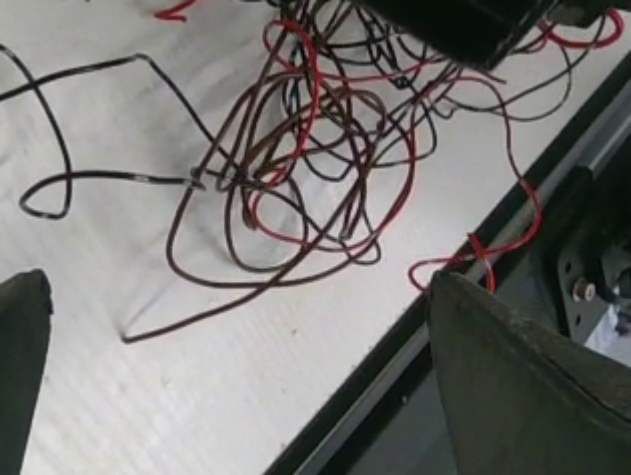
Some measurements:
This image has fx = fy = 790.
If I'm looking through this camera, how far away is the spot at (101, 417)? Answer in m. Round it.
About 0.24m from the camera.
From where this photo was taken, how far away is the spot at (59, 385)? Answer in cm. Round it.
Maybe 23cm.
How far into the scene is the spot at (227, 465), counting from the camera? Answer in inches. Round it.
About 11in.
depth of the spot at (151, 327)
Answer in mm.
About 250mm from the camera.
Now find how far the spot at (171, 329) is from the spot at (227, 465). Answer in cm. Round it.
~7cm
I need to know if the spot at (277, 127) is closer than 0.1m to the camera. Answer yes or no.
No.
